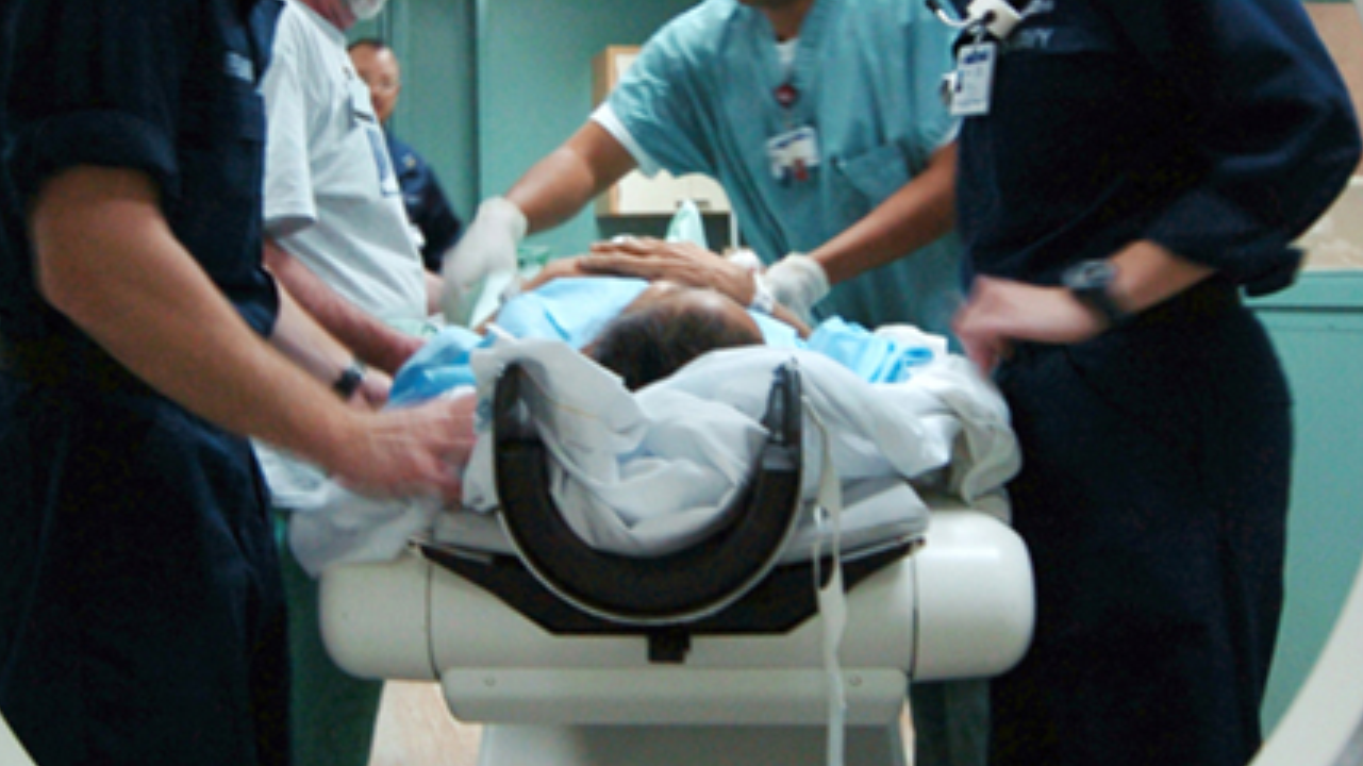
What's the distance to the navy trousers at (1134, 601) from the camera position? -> Roughly 1.61 m
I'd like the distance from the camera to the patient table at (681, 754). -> Roughly 1.73 m
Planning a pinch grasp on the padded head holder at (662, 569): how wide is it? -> Roughly 0.24 m
